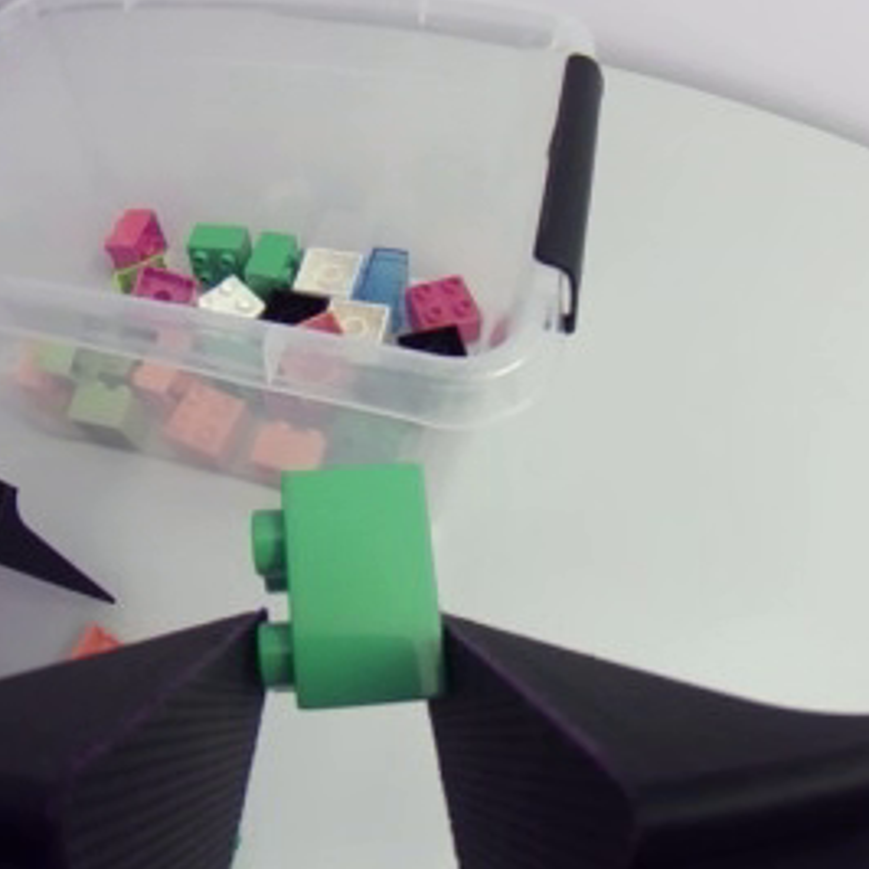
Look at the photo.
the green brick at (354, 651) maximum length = 1.3 in
